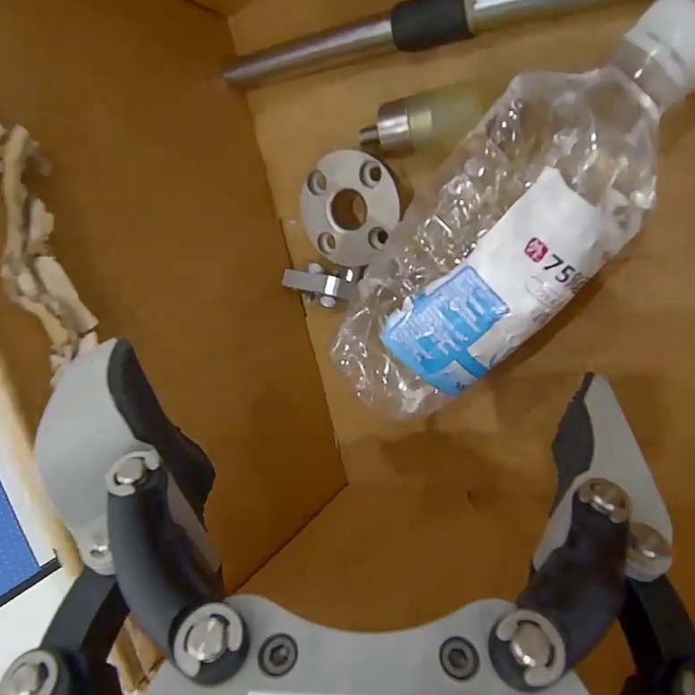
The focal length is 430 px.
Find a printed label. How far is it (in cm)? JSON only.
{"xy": [540, 254], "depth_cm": 14.9}
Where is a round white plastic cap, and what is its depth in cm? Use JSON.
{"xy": [679, 31], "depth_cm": 13.6}
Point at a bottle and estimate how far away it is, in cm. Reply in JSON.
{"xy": [547, 189], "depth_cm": 14.6}
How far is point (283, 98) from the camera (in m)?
0.228
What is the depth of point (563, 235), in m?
0.146
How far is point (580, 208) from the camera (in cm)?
14.4
